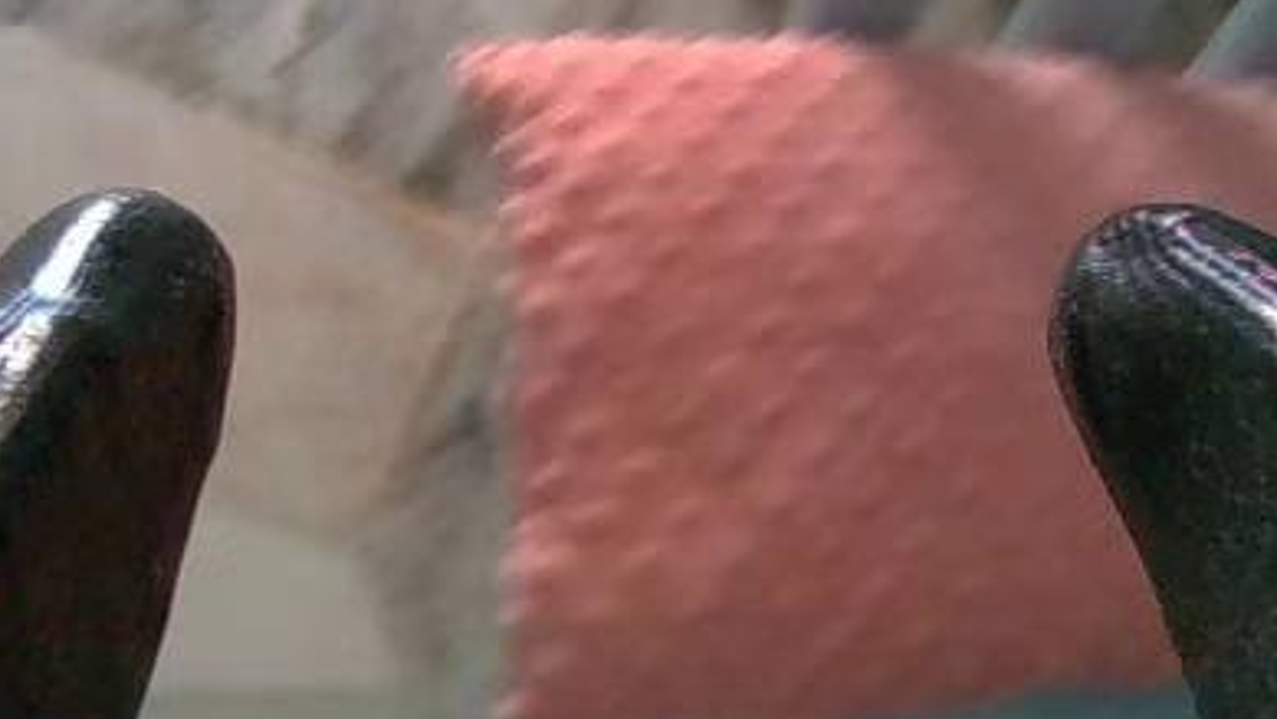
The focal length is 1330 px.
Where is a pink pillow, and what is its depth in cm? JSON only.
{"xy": [809, 503], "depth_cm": 39.4}
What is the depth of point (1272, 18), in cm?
52.6
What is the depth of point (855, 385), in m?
0.41
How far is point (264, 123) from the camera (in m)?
0.82
